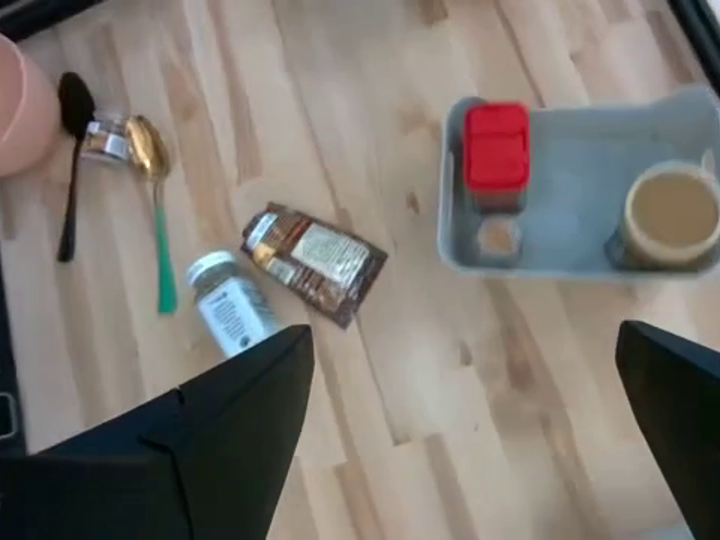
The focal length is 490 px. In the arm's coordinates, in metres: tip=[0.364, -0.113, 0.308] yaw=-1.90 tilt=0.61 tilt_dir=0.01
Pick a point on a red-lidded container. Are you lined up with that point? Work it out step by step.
Red-lidded container: at (495, 146)
Where the gripper would land if lowered straight down: (527, 363)
Offset right in the image ≈ -0.014 m
Offset up in the image ≈ 0.154 m
Image right, in the arm's axes = (cos(yaw), sin(yaw)) = (cos(-1.90), sin(-1.90)) = (-0.323, -0.946)
Image up, in the arm's axes = (-sin(yaw), cos(yaw)) = (0.946, -0.323)
Move = offset right * image right + offset up * image up = -0.014 * (-0.323, -0.946) + 0.154 * (0.946, -0.323) = (0.150, -0.036) m
Target = tip + move = (0.364, -0.113) + (0.150, -0.036) = (0.514, -0.149) m
Distance to move = sqrt(0.150^2 + (-0.036)^2) = 0.154 m
Lined up (within 0.02 m)? 0.154 >= 0.02, so no
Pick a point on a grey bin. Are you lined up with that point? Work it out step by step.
Grey bin: at (591, 246)
Where the gripper would land if lowered straight down: (527, 363)
Offset right in the image ≈ 0.057 m
Offset up in the image ≈ 0.098 m
Image right, in the arm's axes = (cos(yaw), sin(yaw)) = (cos(-1.90), sin(-1.90)) = (-0.323, -0.946)
Image up, in the arm's axes = (-sin(yaw), cos(yaw)) = (0.946, -0.323)
Move = offset right * image right + offset up * image up = 0.057 * (-0.323, -0.946) + 0.098 * (0.946, -0.323) = (0.074, -0.086) m
Target = tip + move = (0.364, -0.113) + (0.074, -0.086) = (0.438, -0.199) m
Distance to move = sqrt(0.074^2 + (-0.086)^2) = 0.113 m
Lined up (within 0.02 m)? 0.113 >= 0.02, so no
